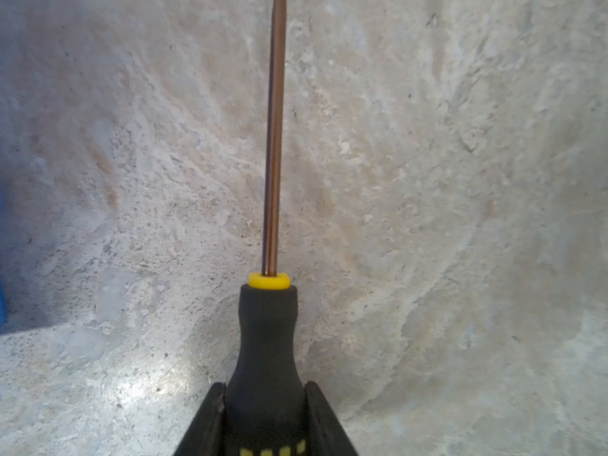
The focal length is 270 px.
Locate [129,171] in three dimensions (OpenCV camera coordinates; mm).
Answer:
(-66, -20, 93)

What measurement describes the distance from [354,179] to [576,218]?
0.09 meters

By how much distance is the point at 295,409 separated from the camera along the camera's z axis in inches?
3.04

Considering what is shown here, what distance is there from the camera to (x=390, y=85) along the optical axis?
0.11 meters

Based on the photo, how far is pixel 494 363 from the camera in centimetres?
12.2

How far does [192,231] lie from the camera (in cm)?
9.8

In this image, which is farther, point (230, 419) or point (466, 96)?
point (466, 96)

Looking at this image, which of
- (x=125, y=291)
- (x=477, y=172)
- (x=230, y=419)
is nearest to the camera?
(x=230, y=419)

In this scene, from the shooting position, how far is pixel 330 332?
0.11 metres

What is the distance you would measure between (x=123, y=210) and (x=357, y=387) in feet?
0.37

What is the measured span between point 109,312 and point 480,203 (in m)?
0.15

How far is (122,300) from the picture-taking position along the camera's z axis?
9.5cm

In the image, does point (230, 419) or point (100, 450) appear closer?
point (230, 419)

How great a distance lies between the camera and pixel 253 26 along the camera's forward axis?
9.8cm

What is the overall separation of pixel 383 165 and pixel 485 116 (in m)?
0.04

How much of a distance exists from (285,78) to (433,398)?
132 mm

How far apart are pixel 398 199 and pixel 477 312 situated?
5.3 cm

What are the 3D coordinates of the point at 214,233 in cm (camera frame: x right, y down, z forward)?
(-3.5, 0.2, 10.0)

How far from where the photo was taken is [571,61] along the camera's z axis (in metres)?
0.12

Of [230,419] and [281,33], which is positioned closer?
[230,419]

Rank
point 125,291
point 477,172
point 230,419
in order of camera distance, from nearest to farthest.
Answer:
point 230,419 → point 125,291 → point 477,172

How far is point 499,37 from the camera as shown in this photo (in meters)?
0.11

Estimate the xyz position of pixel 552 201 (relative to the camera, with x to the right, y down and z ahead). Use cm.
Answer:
(9.4, -0.9, 12.1)
